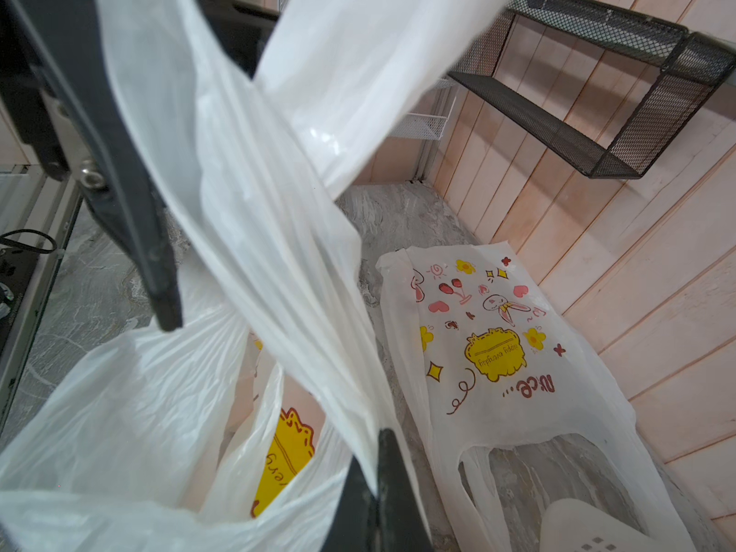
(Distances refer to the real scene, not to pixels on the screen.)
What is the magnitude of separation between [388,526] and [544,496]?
397 mm

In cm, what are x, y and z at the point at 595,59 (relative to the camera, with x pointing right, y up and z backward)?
(33.9, 30.1, -44.1)

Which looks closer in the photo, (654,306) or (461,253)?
(654,306)

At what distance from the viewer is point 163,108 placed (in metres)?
0.062

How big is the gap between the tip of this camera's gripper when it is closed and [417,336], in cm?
35.3

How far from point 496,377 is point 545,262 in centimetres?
26.7

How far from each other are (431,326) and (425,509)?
207 mm

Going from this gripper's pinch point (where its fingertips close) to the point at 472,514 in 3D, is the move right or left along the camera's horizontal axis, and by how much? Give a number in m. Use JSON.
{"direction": "right", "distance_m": 0.104}

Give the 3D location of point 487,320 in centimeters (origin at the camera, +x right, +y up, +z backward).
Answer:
(18.8, -6.5, -47.7)

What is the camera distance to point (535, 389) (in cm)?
41.1

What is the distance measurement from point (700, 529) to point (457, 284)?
400mm

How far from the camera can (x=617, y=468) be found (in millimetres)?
379

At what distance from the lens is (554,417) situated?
39.6 centimetres

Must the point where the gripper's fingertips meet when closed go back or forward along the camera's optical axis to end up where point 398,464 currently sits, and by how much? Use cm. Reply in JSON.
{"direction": "back", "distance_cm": 1.9}

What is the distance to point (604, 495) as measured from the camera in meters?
0.359

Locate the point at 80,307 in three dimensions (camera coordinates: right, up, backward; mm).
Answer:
(-362, -37, -402)

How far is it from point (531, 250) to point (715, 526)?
16.35 inches

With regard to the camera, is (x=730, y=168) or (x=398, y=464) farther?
(x=730, y=168)

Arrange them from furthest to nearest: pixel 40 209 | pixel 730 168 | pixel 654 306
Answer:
pixel 40 209 > pixel 654 306 > pixel 730 168

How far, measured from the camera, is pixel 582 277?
0.506m

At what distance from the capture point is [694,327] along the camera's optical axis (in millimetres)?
394

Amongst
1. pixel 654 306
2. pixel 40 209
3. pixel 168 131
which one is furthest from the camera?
pixel 40 209

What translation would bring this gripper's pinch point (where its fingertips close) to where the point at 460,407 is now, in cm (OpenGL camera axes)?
(11.2, -10.4, -28.7)

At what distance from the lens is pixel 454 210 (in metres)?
0.762

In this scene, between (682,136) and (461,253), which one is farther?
(461,253)

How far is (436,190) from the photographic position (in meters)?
0.813

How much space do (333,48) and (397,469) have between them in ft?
0.294
